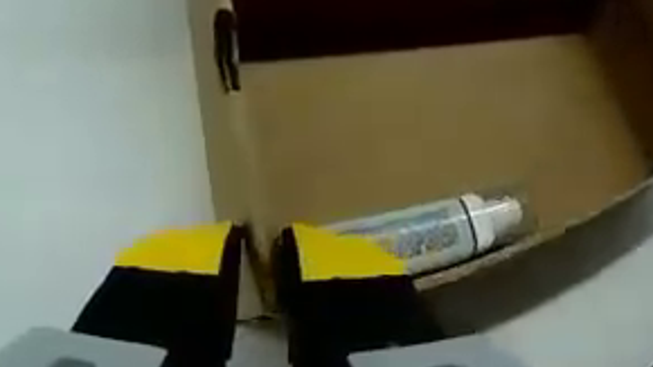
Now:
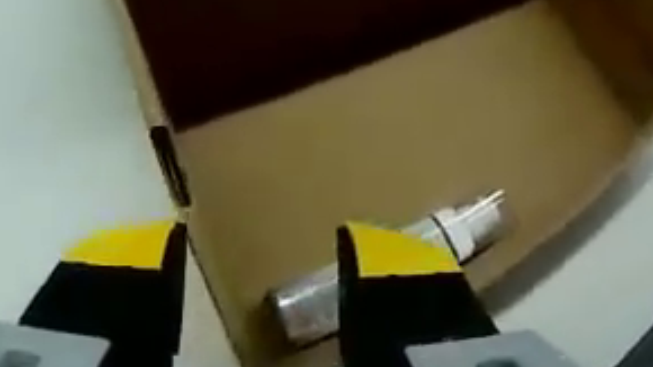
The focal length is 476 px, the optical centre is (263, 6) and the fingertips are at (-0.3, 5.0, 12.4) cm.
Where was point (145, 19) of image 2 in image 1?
out of view
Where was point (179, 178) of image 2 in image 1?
[230, 69]
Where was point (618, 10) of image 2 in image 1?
out of view
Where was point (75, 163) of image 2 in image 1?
[117, 81]
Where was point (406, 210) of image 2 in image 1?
[437, 190]
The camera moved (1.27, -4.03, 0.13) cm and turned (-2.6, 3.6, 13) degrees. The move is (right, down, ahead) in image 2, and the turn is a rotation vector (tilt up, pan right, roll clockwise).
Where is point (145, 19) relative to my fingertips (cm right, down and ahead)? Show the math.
Same point in image 1: out of view, so can't triangulate
Depth by eye ≈ 19.5 cm
Right of the camera = (x − centre x) × depth / focal length = (145 − 263) × 19.5 / 476 = -4.8 cm
Down from the camera = (y − centre y) × depth / focal length = (19 − 6) × 19.5 / 476 = 0.5 cm
Offset = (right, down, depth) − fingertips = (-4.8, 0.5, 19.5) − (-0.3, 5.0, 12.4) = (-4.5, -4.5, 7.1) cm
If I closed now, would that point be between the fingertips? no
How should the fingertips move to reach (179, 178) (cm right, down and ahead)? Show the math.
Same point in image 1: (230, 69)
Lens distortion: too large to triangulate
Depth by eye ≈ 14.7 cm
Right of the camera ≈ -2.7 cm
Down from the camera ≈ 5.6 cm
Offset = (right, down, depth) − fingertips = (-2.7, 5.6, 14.7) − (-0.3, 5.0, 12.4) = (-2.4, 0.6, 2.3) cm
If I closed now, would that point be between the fingertips? no
